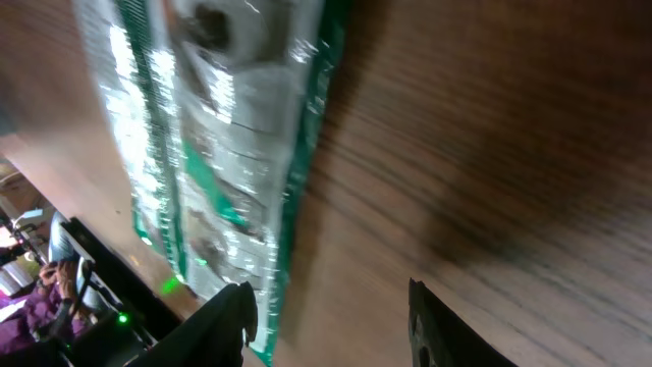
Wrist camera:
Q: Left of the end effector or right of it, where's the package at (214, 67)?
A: Left, that's it.
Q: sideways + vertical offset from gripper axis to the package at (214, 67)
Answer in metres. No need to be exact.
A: You'd move 0.03 metres left and 0.06 metres up.
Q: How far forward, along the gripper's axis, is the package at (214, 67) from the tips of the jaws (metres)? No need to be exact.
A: 0.02 metres in the pointing direction.
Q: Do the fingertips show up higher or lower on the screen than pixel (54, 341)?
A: The fingertips are higher in the picture.
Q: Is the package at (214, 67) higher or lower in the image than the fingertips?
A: The package at (214, 67) is higher in the image.
